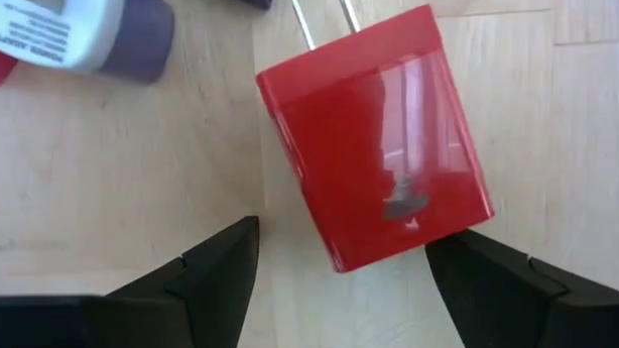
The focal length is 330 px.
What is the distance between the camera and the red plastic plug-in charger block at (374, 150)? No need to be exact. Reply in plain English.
Roughly 7 centimeters.

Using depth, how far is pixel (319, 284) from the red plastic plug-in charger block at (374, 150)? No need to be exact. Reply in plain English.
6 centimeters or so.

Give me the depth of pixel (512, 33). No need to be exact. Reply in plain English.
It's roughly 10 centimeters from the lens.

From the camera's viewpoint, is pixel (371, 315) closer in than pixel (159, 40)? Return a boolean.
False

